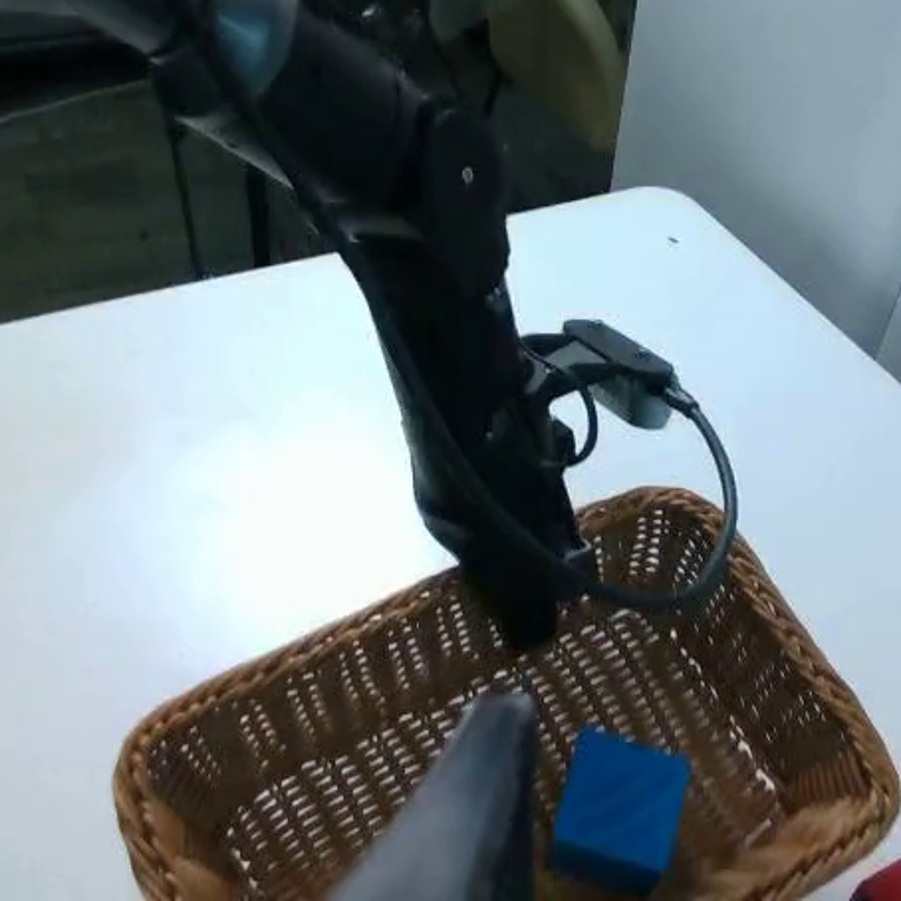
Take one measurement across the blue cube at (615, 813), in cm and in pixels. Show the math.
True size: about 5.2 cm
Edge pixels: (563, 799), (678, 830)
Apparent size = sqrt((678 - 563)^2 + (830 - 799)^2) = 119 px
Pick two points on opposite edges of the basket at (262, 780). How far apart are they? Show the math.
True size: about 31.7 cm
Edge pixels: (143, 721), (866, 719)
Apparent size = sqrt((866 - 143)^2 + (721 - 719)^2) = 723 px
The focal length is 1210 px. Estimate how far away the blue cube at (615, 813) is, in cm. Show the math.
Depth = focal length * true size / apparent size = 1210 * 5.2 / 119 = 52.9 cm
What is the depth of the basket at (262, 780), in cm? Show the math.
Depth = focal length * true size / apparent size = 1210 * 31.7 / 723 = 53.1 cm
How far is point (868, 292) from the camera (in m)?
1.00
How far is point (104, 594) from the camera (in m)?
0.67
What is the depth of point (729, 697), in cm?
63.2
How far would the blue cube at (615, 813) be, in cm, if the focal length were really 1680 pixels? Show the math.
Depth = focal length * true size / apparent size = 1680 * 5.2 / 119 = 73.4 cm
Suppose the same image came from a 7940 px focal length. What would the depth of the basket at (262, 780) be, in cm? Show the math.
Depth = focal length * true size / apparent size = 7940 * 31.7 / 723 = 348.1 cm
